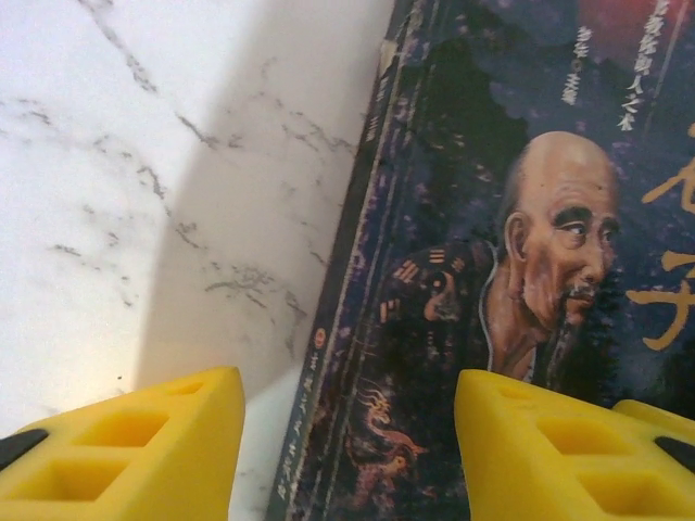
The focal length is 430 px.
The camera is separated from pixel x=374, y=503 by 97 mm.
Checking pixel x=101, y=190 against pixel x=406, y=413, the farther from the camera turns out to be pixel x=406, y=413.
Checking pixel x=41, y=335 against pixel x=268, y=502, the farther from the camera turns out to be pixel x=268, y=502.
